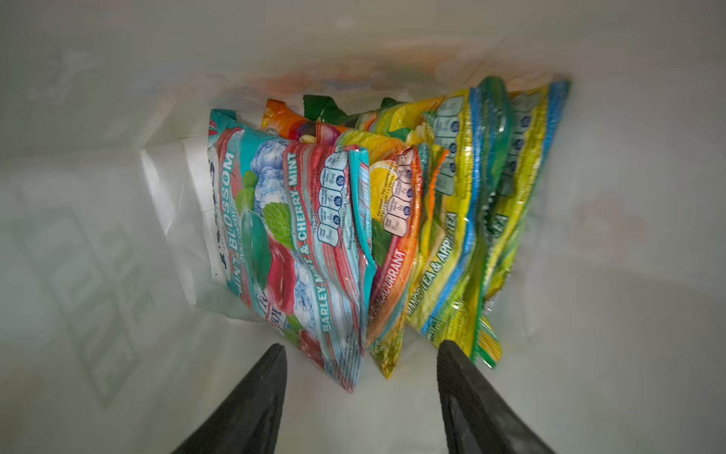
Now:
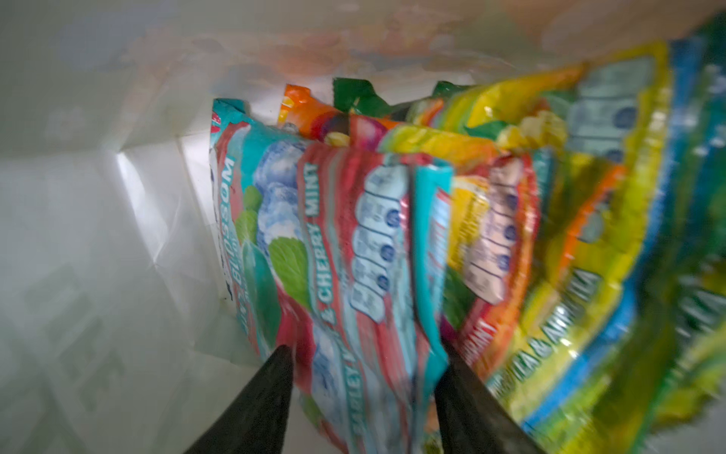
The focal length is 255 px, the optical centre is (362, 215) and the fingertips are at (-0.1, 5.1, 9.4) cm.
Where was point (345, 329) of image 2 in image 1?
[315, 256]
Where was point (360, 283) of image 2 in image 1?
[324, 223]
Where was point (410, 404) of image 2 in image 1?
[358, 302]
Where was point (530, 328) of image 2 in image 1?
[429, 255]
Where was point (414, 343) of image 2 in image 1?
[356, 258]
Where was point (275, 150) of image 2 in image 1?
[266, 146]
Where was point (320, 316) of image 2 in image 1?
[300, 251]
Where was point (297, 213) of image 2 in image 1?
[283, 185]
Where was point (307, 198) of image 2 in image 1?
[290, 174]
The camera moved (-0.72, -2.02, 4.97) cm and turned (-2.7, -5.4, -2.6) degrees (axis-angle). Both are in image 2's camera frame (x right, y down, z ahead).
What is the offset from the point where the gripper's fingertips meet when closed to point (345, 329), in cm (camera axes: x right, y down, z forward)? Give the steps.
In image 1: (315, 256)
Lens distortion: small
Without the rotation = (315, 256) rotated by (2.7, 5.4, 2.6) degrees = (338, 242)
Disparity in y = 242 - 329 = -87 px
Pixels from centre = 242 - 215 = 27 px
Depth = (focal length × move down - pixels from centre × move ahead) / disparity = (255 × (-2.02) - 27 × 4.97) / (-87) = (-515.1 - 134.19) / (-87) = -649.29 / (-87) = 7.5 cm
Right of the camera ≈ -0.5 cm
Down from the camera ≈ 3.1 cm
Offset = (right, down, depth) - fingertips = (-0.5, 3.1, 7.5) - (-0.1, 5.1, 9.4) = (-0.4, -2.0, -1.9) cm
Between the fingers? no
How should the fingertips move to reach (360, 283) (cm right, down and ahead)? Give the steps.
In image 1: (324, 223)
Lens distortion: small
Without the rotation = (324, 223) rotated by (2.7, 5.4, 2.6) degrees = (348, 210)
Disparity in y = 210 - 283 = -73 px
Pixels from centre = 210 - 215 = -5 px
Depth = (focal length × move down - pixels from centre × move ahead) / disparity = (255 × (-2.02) - (-5) × 4.97) / (-73) = (-515.1 - (-24.85)) / (-73) = -490.25 / (-73) = 6.7 cm
Right of the camera = (x - centre x) × depth / focal length = (360 - 362) × 6.7 / 255 = -0.1 cm
Down from the camera = (y - centre y) × depth / focal length = (283 - 215) × 6.7 / 255 = 1.8 cm
Offset = (right, down, depth) - fingertips = (-0.1, 1.8, 6.7) - (-0.1, 5.1, 9.4) = (0.0, -3.3, -2.7) cm
Between the fingers? no
